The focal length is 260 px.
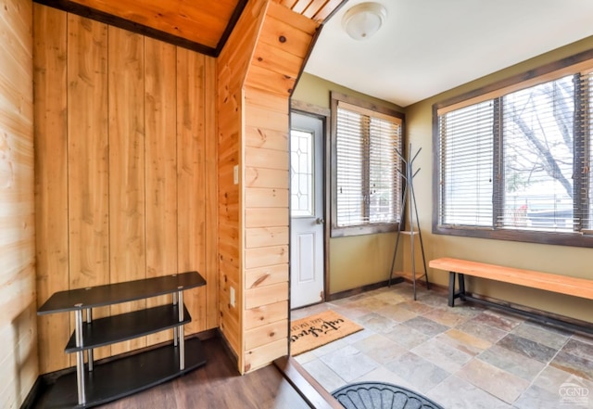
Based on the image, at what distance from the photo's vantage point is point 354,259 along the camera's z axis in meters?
3.27

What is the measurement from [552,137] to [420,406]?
8.83ft

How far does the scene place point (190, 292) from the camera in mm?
1990

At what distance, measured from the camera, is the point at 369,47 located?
7.64ft

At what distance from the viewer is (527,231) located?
8.51ft

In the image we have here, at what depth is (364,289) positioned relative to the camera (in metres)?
3.33

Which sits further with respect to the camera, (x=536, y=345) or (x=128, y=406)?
(x=536, y=345)

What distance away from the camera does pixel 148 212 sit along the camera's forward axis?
1828 millimetres

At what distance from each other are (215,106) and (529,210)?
3182mm

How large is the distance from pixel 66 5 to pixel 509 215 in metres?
4.08

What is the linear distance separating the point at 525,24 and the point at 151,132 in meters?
3.02

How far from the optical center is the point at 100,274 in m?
1.67

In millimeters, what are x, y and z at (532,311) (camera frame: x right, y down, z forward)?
(2371, 1071, 2574)

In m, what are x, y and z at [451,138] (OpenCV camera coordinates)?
(1.96, -0.83, 3.24)

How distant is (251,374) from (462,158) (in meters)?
3.21

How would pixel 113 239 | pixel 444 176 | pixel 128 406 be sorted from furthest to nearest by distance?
pixel 444 176
pixel 113 239
pixel 128 406

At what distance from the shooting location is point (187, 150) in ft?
6.47

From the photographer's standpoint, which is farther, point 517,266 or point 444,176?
point 444,176

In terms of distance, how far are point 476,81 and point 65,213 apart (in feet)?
13.3

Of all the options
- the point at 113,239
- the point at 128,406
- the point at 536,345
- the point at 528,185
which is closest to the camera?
the point at 128,406

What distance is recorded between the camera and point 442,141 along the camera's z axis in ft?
10.9

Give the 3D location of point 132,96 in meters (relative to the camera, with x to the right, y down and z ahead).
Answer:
(-1.13, -0.75, 1.78)

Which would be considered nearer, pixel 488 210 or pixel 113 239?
pixel 113 239
